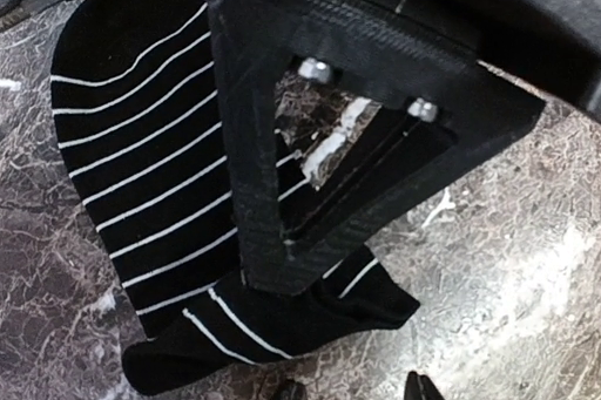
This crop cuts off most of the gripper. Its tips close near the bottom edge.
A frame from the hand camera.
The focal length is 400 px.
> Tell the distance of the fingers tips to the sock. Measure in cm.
12.7 centimeters
